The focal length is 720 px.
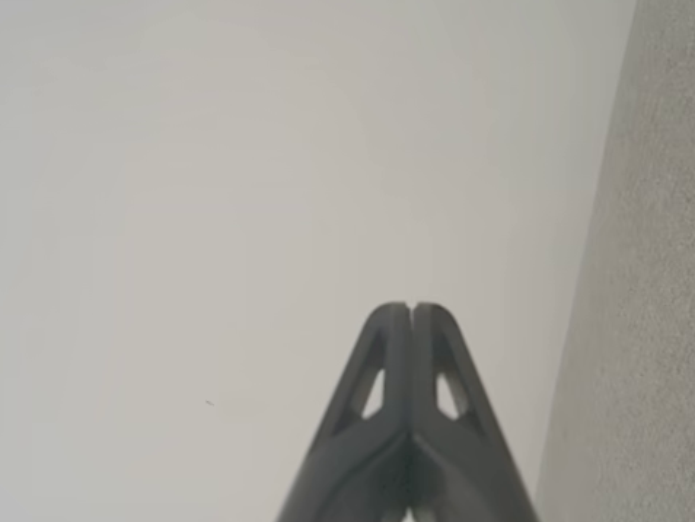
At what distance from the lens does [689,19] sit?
11.08 inches

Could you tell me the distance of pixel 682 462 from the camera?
296mm

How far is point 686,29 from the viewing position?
28.4 centimetres

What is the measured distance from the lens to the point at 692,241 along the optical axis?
0.279 meters
